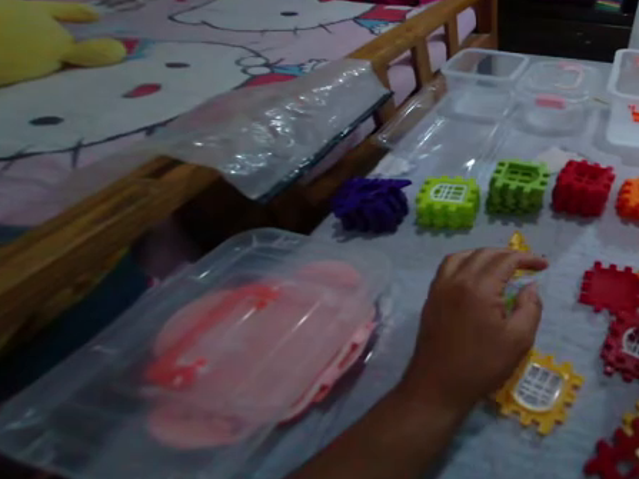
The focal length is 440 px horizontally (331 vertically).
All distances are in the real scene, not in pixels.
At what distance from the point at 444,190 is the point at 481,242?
7.5cm

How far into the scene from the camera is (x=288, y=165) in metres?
0.500

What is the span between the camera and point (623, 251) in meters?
0.375

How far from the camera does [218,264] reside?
469 millimetres

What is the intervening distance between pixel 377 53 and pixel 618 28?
149.4cm

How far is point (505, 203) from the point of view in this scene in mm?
424

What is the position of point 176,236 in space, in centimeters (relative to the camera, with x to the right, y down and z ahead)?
(-11.4, -1.0, 52.0)

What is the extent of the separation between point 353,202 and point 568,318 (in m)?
0.227

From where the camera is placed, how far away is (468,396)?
0.295 m

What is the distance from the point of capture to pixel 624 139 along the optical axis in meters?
0.475

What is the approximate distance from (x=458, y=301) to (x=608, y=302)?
14.7cm

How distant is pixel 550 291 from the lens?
37.7 cm

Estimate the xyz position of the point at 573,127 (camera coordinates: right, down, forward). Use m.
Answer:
(0.302, -0.175, 0.516)

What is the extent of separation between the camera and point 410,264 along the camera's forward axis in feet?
1.429

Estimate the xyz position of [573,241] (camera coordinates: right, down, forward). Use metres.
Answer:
(0.220, 0.020, 0.399)

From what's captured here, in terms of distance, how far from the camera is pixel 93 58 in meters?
1.065
